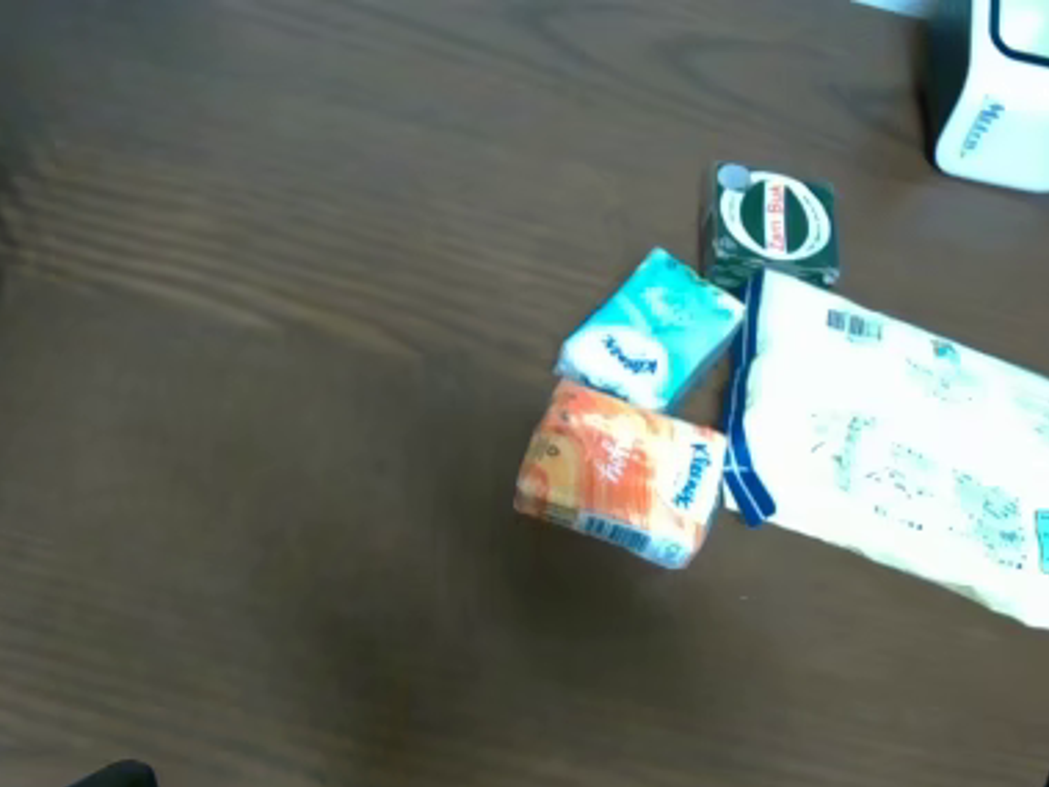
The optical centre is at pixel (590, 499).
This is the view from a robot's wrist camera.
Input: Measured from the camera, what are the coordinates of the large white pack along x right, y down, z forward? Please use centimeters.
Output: 13.4, -1.6, 36.1
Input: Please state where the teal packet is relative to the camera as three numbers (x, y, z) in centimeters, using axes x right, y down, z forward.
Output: 2.6, -6.7, 37.3
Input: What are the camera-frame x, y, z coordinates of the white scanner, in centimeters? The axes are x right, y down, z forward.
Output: 22.5, -23.2, 46.5
